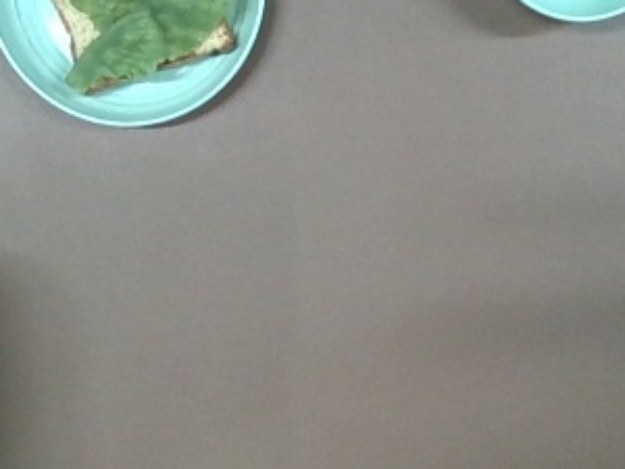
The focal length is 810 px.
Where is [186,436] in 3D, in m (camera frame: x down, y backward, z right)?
(0.162, -0.645, -0.101)

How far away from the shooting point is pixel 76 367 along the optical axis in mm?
640

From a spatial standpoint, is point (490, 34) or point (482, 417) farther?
point (482, 417)

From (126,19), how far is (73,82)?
0.057 m

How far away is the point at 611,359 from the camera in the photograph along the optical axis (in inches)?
24.52

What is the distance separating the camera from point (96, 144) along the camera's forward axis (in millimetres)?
611

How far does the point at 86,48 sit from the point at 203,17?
8.5cm

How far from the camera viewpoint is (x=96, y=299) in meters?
0.630

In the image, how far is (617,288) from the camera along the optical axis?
61.5 centimetres

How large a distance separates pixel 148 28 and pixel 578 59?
0.309m

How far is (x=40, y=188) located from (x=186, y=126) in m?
0.122

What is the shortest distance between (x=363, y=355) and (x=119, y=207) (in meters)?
0.219

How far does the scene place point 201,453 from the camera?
0.647 metres

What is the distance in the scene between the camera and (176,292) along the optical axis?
0.627 metres

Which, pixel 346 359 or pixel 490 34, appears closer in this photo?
pixel 490 34

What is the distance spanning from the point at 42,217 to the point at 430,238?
296 millimetres

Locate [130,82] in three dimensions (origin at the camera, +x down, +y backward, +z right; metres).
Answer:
(-0.110, -0.591, -0.132)

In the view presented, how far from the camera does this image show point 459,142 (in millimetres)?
602

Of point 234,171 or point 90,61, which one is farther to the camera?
point 234,171

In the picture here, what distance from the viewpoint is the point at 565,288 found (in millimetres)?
616

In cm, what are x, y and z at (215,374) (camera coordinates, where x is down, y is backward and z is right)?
(11.0, -63.6, -7.6)
